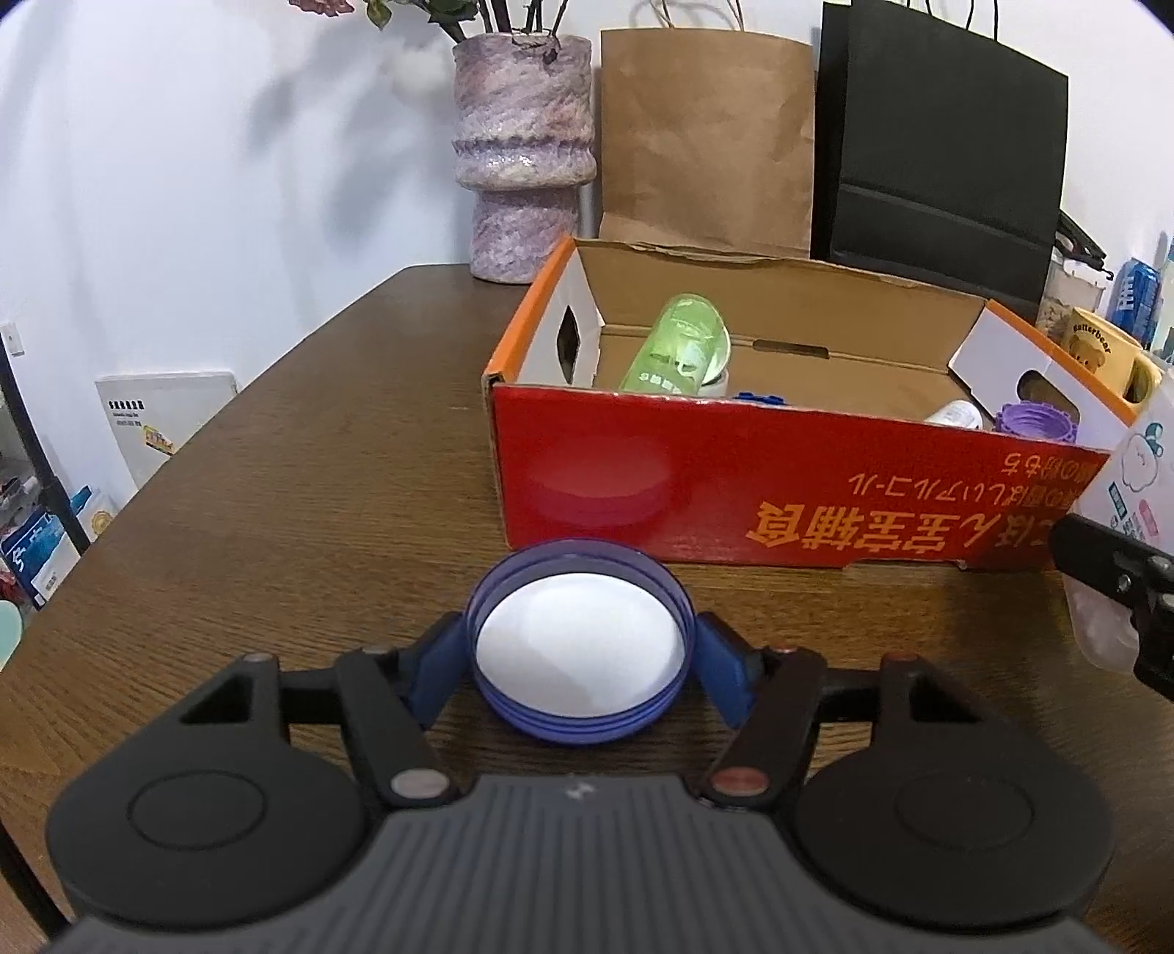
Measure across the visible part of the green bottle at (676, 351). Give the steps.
Real size ≈ 3.1 cm
Edges: (648, 336), (710, 369)
Size in the image = sqrt((710 - 648)^2 + (369 - 336)^2) = 70 px
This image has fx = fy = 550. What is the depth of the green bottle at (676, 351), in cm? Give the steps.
Depth = focal length * real size / size in the image = 550 * 3.1 / 70 = 24.4 cm
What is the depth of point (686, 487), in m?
0.17
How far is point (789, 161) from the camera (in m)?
0.41
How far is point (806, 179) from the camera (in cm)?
41.8
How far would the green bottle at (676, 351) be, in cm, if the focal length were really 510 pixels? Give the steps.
Depth = focal length * real size / size in the image = 510 * 3.1 / 70 = 22.6 cm
